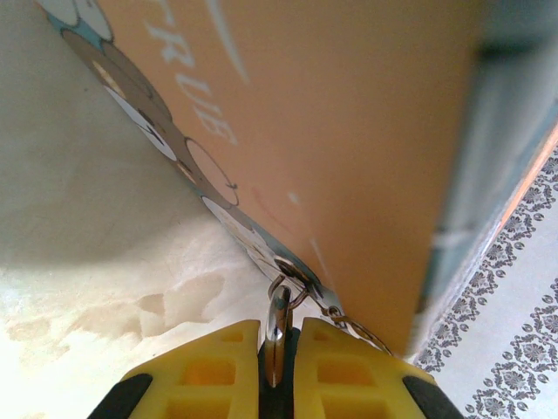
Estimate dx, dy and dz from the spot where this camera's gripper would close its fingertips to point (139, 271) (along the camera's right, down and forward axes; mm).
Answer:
(-42, -16, 12)

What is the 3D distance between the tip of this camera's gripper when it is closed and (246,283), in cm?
6.5

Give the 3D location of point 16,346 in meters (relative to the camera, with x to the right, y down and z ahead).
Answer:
(-0.066, 0.034, 0.087)

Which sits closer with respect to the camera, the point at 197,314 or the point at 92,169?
the point at 92,169

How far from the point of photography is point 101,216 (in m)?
0.087

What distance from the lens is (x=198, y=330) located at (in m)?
0.148

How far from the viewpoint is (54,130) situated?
70 millimetres

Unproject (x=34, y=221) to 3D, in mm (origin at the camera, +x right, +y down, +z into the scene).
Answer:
(-53, 2, 75)

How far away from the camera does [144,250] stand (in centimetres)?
10.3

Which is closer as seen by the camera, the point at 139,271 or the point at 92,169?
the point at 92,169

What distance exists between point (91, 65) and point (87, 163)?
0.022m

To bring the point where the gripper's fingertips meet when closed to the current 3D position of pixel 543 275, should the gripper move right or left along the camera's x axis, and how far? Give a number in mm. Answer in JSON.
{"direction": "right", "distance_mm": 466}

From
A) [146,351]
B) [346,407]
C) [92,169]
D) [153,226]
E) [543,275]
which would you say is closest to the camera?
[346,407]

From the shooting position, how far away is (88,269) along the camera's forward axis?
0.301 ft

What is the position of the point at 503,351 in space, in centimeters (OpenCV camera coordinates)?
(40.8, 24.6, 60.0)

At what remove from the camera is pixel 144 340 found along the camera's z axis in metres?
0.124

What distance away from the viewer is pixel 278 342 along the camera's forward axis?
0.076 meters

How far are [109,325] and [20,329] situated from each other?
26 millimetres

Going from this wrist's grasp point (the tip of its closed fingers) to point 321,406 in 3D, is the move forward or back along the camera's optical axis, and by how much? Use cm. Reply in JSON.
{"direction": "back", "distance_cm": 3.9}

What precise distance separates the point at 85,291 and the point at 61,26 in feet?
0.218

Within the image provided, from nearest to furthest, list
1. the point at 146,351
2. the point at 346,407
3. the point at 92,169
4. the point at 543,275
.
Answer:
1. the point at 346,407
2. the point at 92,169
3. the point at 146,351
4. the point at 543,275

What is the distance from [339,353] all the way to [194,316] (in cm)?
8.4

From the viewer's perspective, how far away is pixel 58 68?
0.065 m

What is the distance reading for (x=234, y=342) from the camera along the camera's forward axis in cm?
7.7

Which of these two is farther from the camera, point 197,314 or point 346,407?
point 197,314

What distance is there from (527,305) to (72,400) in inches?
27.79

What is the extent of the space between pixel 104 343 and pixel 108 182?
0.058 metres
